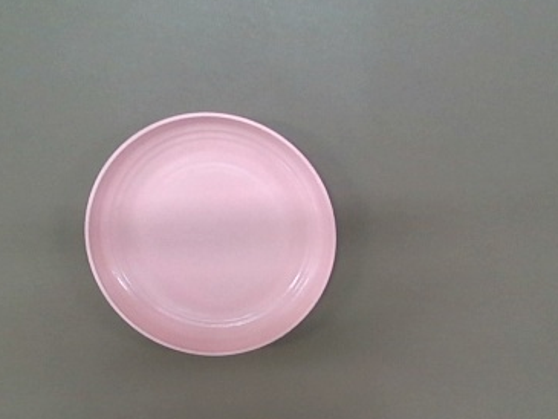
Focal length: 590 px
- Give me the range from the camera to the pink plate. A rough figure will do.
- ~0.48 meters.
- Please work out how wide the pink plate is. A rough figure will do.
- ~0.20 meters.
